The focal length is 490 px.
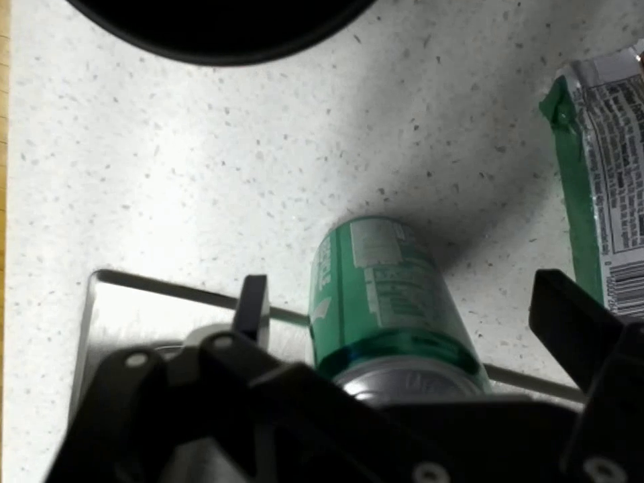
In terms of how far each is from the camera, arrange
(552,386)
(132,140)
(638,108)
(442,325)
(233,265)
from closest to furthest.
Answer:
1. (442,325)
2. (638,108)
3. (132,140)
4. (233,265)
5. (552,386)

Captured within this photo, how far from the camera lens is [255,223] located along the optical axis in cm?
22.7

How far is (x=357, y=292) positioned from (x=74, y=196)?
146mm

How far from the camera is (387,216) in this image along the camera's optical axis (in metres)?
0.224

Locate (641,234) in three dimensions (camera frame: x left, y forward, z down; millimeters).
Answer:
(-125, 195, -3)

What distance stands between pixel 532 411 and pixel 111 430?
0.250ft

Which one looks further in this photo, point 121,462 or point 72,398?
point 72,398

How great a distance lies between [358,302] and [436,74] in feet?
0.334

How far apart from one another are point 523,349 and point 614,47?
0.471ft

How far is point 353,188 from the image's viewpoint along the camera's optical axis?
218 millimetres

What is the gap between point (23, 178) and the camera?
22.1cm

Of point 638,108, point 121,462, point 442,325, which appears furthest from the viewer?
point 638,108

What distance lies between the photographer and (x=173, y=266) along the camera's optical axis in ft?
0.781

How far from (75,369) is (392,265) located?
19.7 centimetres

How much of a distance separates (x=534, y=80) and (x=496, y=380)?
152 millimetres

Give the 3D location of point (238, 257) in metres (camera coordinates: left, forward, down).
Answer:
(0.040, 0.235, 0.008)

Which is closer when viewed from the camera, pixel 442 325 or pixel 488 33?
pixel 442 325

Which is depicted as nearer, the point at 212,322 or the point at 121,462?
the point at 121,462

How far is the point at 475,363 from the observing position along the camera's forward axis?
13.8 centimetres

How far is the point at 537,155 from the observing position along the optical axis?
0.209 m

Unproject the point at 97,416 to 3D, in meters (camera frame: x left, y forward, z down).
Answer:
(0.041, 0.088, 0.032)

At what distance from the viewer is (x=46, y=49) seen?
0.646ft

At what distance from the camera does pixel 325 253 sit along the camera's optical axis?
210mm
